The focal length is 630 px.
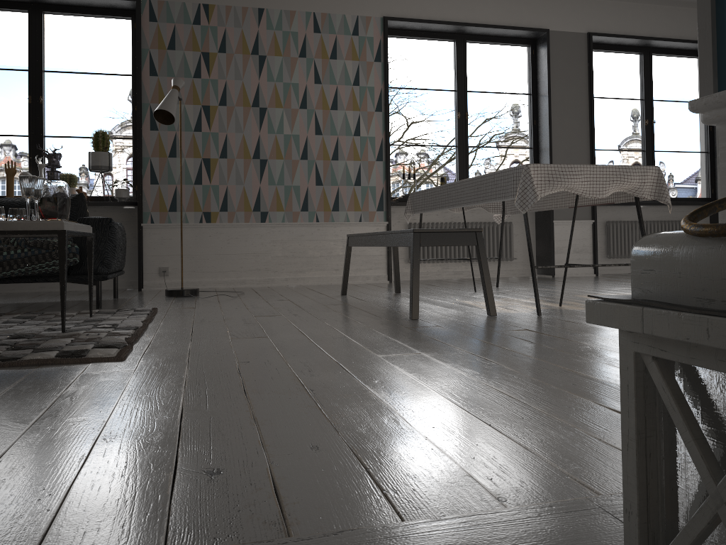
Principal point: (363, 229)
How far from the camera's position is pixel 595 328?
8.91 feet

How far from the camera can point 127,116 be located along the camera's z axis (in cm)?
3487

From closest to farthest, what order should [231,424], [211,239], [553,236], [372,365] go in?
[231,424], [372,365], [211,239], [553,236]

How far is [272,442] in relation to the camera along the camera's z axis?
4.05ft

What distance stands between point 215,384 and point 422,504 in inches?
38.6

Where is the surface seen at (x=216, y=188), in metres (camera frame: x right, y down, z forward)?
(-1.35, -0.38, 5.78)

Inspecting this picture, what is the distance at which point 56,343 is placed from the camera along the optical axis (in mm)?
2360

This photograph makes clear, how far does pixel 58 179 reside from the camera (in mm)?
3251

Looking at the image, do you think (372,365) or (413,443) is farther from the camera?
(372,365)

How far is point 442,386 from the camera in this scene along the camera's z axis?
1.68 m

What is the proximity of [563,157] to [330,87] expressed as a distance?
260 centimetres

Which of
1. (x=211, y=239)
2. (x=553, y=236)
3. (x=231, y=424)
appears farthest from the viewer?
(x=553, y=236)

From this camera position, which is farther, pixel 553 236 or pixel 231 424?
pixel 553 236

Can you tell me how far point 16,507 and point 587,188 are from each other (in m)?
3.00

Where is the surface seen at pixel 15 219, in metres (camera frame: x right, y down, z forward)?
(-1.73, -0.05, 3.11)

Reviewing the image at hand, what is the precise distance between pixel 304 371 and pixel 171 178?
4172 millimetres

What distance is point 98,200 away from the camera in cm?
571

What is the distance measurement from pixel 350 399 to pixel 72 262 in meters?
2.92

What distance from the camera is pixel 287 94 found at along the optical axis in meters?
5.96

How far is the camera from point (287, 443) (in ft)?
4.02

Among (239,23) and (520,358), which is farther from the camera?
(239,23)

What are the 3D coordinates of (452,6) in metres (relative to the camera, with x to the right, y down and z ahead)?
(0.92, -2.28, 6.41)

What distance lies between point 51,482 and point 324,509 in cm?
47
